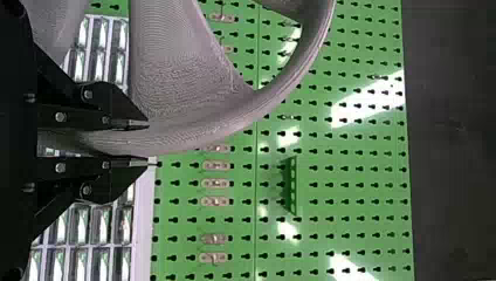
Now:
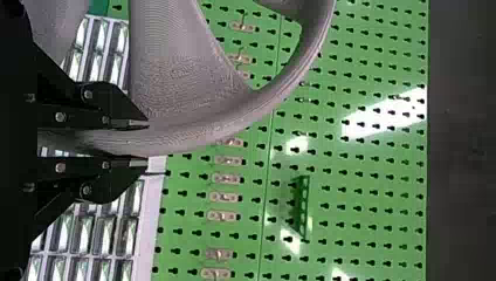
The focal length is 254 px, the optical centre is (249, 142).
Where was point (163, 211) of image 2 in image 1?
[157, 201]
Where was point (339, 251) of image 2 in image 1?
[331, 226]
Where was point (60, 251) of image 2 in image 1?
[59, 243]
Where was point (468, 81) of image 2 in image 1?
[442, 57]
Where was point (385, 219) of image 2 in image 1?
[372, 193]
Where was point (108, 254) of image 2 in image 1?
[106, 243]
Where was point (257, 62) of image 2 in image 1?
[239, 51]
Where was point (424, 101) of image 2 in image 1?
[401, 79]
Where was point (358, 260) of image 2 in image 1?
[349, 234]
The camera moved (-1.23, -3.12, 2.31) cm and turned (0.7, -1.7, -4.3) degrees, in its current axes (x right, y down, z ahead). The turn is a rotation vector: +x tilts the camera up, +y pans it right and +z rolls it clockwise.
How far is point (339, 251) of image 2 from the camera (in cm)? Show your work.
In image 1: (331, 226)
Lens distortion: small
Without the rotation = (331, 226) rotated by (-0.7, 1.7, 4.3) degrees = (333, 237)
Disparity in y = 237 − 251 = -14 px
Pixels from centre = 237 − 142 = 95 px
Depth = (focal length × move down − pixels from centre × move ahead) ÷ disparity = (254 × (-3.12) − 95 × 2.31) ÷ (-14) = (-792.48 − 219.45) ÷ (-14) = -1011.93 ÷ (-14) = 72.3 cm
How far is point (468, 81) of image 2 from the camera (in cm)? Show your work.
In image 1: (442, 57)
Lens distortion: small
Without the rotation = (442, 57) rotated by (-0.7, 1.7, 4.3) degrees = (459, 74)
Disparity in x = 459 − 468 = -9 px, too small to triangulate
Estimated depth ≈ 89.8 cm
